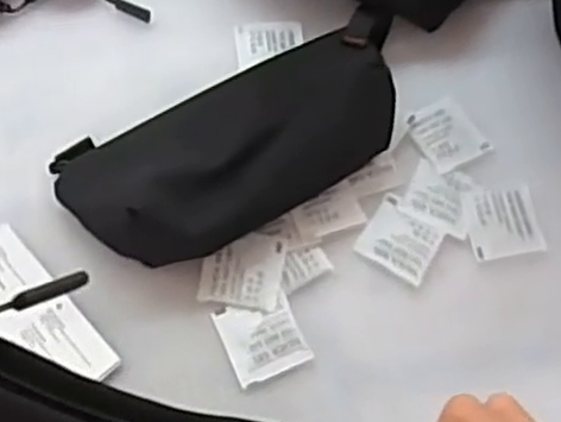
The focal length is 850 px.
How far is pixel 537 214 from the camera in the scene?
0.484 metres

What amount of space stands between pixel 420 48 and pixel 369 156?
9.7 cm

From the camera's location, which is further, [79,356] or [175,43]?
[175,43]

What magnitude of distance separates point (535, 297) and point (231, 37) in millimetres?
232

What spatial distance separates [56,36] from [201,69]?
0.093 meters

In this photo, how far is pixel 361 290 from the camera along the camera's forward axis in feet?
1.513

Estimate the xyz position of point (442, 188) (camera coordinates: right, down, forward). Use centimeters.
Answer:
(9.1, -1.3, 48.5)

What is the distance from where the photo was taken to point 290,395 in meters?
0.439

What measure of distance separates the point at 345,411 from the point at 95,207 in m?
0.164

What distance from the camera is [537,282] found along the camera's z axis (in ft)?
1.551

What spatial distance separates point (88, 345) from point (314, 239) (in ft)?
0.429

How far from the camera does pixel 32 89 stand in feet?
1.638

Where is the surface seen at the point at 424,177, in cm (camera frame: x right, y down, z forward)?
(8.2, -1.9, 48.8)

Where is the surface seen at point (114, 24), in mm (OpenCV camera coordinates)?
(-104, -116, 521)

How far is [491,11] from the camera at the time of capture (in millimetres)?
543

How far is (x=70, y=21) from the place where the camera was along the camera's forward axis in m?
0.517

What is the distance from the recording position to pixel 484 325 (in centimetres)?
46.3

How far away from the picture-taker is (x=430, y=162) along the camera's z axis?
1.617 feet

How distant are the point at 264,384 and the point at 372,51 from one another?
0.193 m

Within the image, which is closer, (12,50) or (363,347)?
(363,347)

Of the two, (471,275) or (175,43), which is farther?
(175,43)
